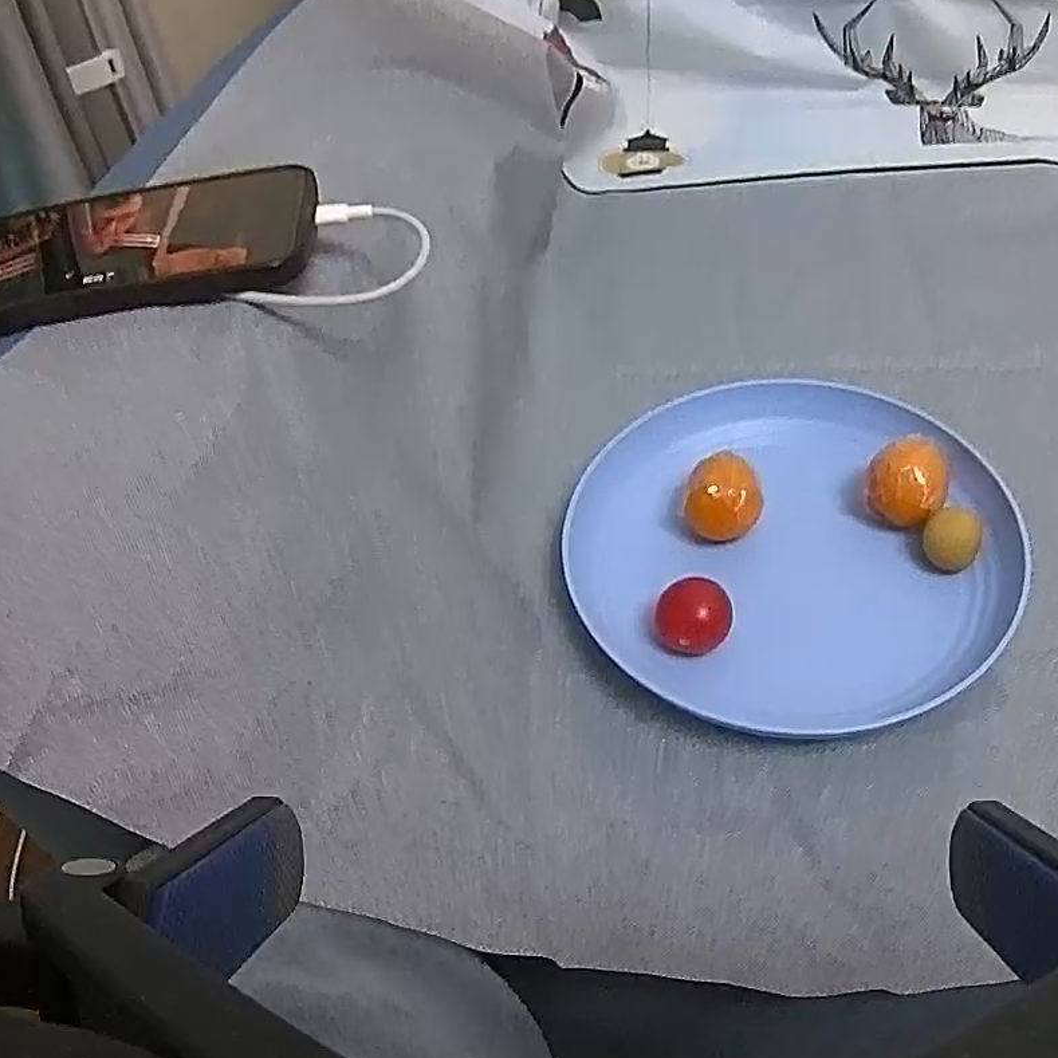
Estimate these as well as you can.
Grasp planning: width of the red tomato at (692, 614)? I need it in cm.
It measures about 3.3 cm.

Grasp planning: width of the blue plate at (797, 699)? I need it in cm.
It measures about 20.2 cm.

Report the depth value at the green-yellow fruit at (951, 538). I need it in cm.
Around 41.9 cm.

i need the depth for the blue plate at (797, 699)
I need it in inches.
Estimated at 15.5 in.

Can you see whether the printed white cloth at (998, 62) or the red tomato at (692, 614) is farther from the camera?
The farther one is the printed white cloth.

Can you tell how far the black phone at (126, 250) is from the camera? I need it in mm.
Somewhere near 345 mm.

